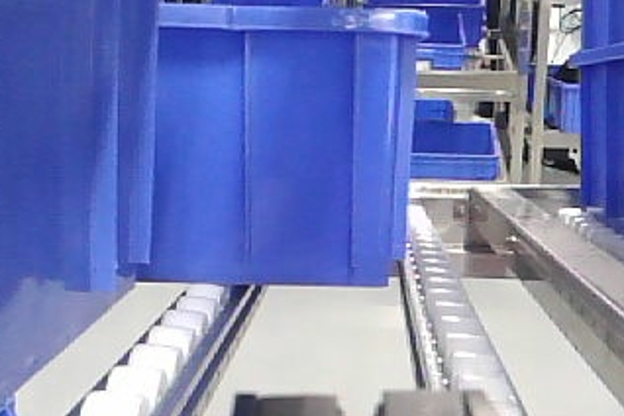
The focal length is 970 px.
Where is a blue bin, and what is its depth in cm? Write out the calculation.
Location: (283, 104)
Edges: (266, 280), (294, 9)
Apparent size = √((294 - 266)² + (280 - 9)²) = 272 px
Physical size ≈ 16.6 cm
Distance from the camera = focal length × physical size / apparent size = 970 × 16.6 / 272 = 59.2 cm
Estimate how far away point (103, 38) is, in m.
0.412
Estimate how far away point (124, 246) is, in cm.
51.0
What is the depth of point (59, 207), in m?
0.387
